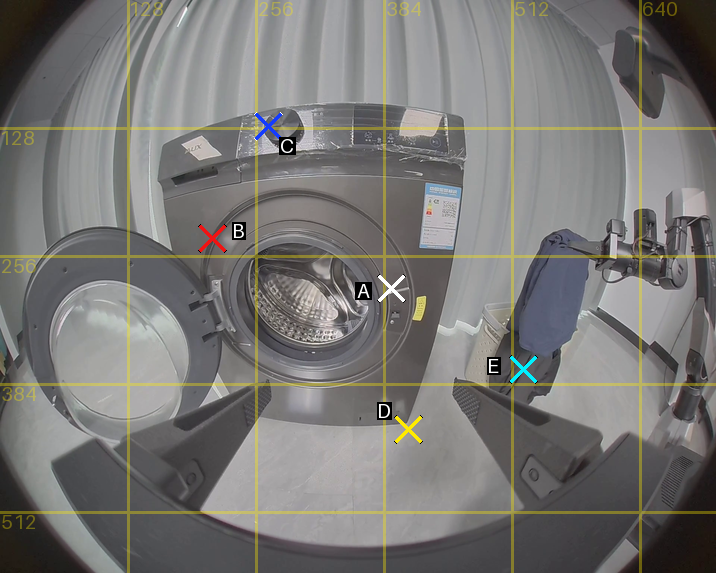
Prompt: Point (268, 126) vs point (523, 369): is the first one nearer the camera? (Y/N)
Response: Y

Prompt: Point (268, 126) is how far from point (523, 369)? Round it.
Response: The distance is about 82 cm.

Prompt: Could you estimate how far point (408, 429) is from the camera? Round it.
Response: 56 cm.

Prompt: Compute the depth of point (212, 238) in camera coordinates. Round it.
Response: 32 cm.

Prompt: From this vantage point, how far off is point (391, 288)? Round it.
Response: Roughly 37 cm.

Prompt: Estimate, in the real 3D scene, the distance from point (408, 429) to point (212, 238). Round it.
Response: 78 cm or so.

